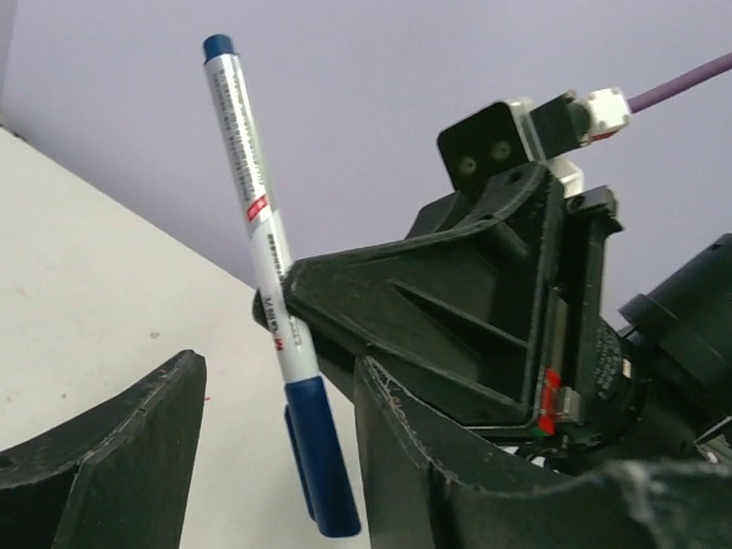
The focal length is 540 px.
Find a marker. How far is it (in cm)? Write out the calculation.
Pixel: (310, 420)
Endpoints: (210, 37), (339, 535)
Size in pixels = √((339 - 210)² + (535 - 37)²) = 514 px
True size ≈ 13.5 cm
Distance from the camera = focal length · true size / size in pixels = 540 · 13.5 / 514 = 14.2 cm
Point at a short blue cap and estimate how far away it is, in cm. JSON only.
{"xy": [218, 46], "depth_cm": 14.6}
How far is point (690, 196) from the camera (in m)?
0.583
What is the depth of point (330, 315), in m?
0.140
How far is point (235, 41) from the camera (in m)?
0.649
